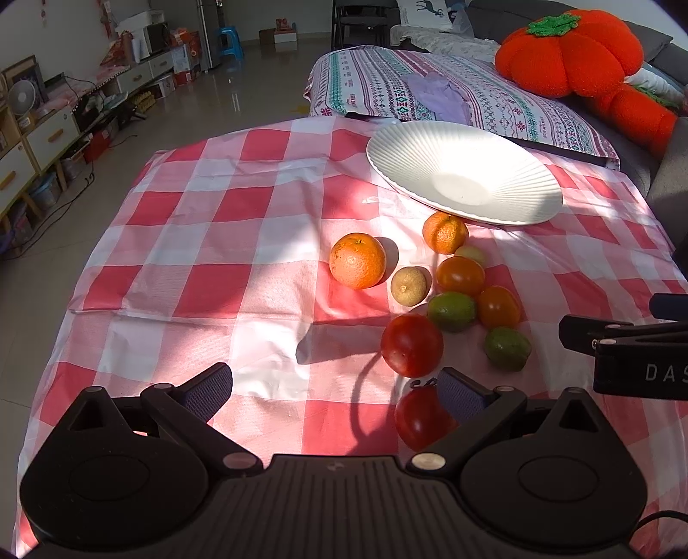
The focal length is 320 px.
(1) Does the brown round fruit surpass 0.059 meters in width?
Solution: No
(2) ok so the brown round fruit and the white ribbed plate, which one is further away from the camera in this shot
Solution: The white ribbed plate
